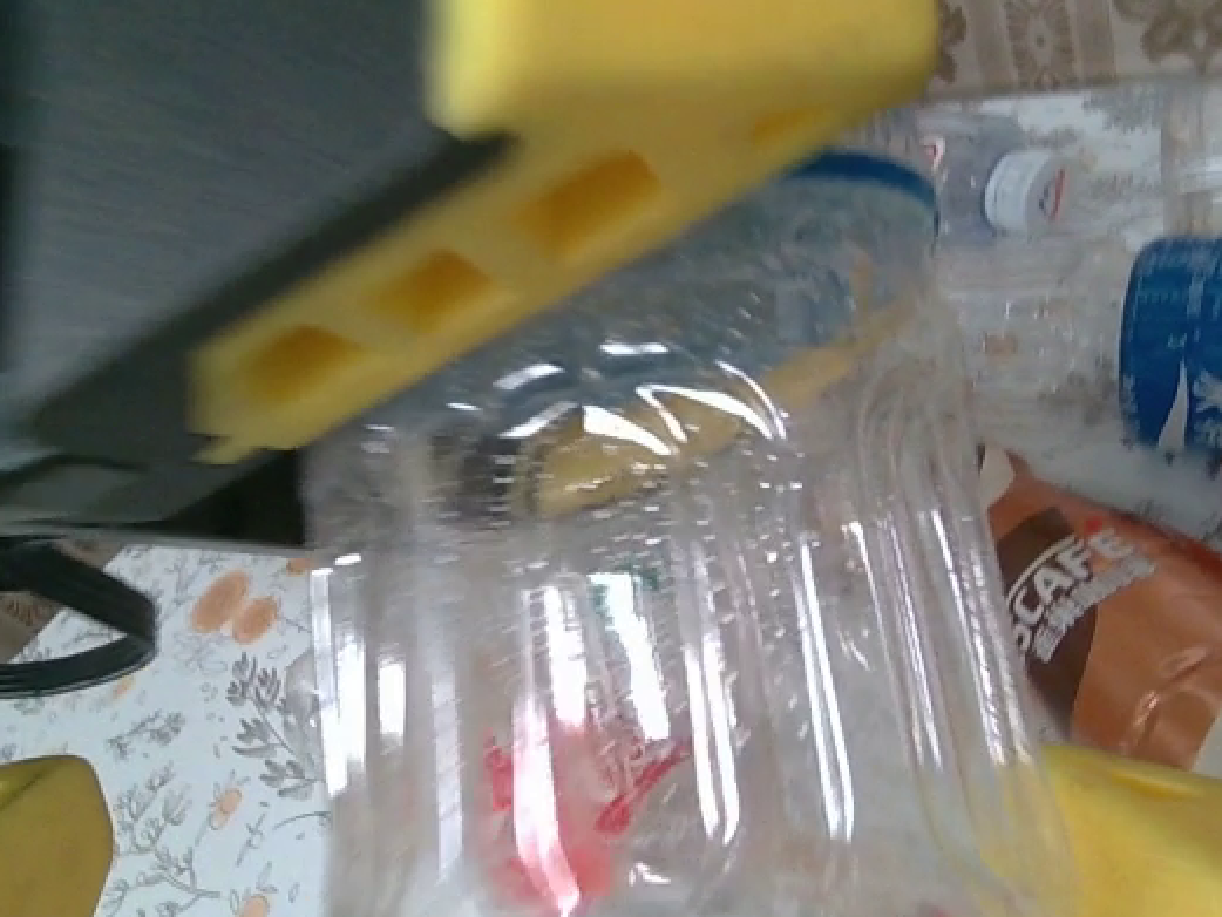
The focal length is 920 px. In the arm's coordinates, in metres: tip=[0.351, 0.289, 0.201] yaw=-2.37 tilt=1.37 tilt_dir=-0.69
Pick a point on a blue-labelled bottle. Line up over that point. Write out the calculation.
Blue-labelled bottle: pixel (1199, 338)
Going straight down, the gripper lands at: (548, 793)
Error right in the image ≈ 0.139 m
Error up in the image ≈ 0.158 m
Image right, in the arm's axes = (cos(yaw), sin(yaw)) = (cos(-2.37), sin(-2.37)) = (-0.717, -0.697)
Image up, in the arm's axes = (-sin(yaw), cos(yaw)) = (0.697, -0.717)
Move = error right · image right + error up · image up = 0.139 · (-0.717, -0.697) + 0.158 · (0.697, -0.717) = (0.010, -0.210) m
New position = tip + move = (0.351, 0.289) + (0.010, -0.210) = (0.361, 0.079) m
Length of the move = √(0.010² + (-0.210)²) = 0.210 m
Lined up before moving (within 0.02 m)? 0.210 ≥ 0.02, so no
